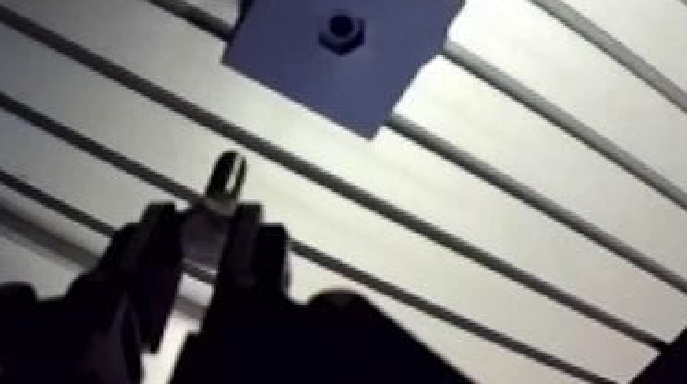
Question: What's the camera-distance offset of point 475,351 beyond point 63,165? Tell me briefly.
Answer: Relative to the camera, point 475,351 is deeper than point 63,165 by 3.2 inches.

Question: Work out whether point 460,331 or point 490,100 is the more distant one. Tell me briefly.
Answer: Depth comparison of point 460,331 and point 490,100: the farther is point 460,331.

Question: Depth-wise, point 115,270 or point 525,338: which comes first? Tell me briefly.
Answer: Weighing point 115,270 against point 525,338 for camera distance, the nearer is point 115,270.

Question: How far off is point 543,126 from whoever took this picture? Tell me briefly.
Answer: Point 543,126 has a depth from the camera of 15.1 inches.

